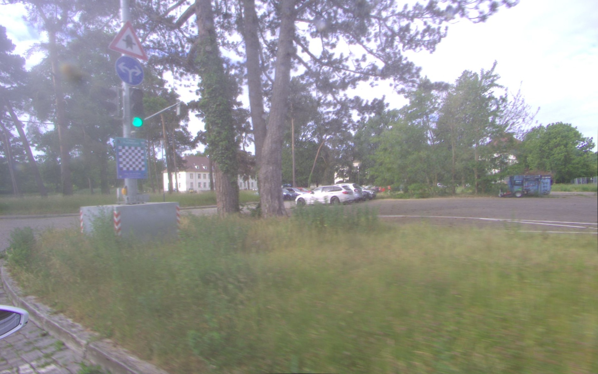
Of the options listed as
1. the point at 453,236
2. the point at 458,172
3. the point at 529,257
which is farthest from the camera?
the point at 458,172

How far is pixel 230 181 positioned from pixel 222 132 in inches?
56.8

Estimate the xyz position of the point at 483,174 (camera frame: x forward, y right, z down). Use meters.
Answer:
(25.13, 15.11, -1.41)

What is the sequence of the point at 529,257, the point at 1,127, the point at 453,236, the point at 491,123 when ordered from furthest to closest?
1. the point at 1,127
2. the point at 491,123
3. the point at 453,236
4. the point at 529,257

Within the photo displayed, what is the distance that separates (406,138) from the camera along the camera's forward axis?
25432 mm

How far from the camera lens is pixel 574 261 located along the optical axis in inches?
159

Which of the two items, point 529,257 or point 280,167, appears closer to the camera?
point 529,257

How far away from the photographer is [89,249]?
4.62 metres

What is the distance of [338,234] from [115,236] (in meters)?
4.24

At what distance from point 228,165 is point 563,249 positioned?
796 cm

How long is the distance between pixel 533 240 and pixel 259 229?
5.53 m

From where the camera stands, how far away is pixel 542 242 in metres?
5.40

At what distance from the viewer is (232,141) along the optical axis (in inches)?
372

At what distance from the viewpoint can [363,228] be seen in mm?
6756

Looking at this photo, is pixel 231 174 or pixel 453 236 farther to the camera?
pixel 231 174

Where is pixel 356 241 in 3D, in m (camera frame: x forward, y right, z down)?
(5.95, 1.10, 0.91)

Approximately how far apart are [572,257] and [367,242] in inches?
119

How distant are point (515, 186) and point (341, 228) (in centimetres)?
2589

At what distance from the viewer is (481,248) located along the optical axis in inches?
191

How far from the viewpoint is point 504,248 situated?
5.04 m

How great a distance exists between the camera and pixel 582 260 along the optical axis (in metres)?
4.13

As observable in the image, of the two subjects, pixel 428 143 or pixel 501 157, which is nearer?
pixel 501 157

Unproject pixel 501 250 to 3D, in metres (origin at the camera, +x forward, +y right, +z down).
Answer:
(4.95, 3.27, 0.89)
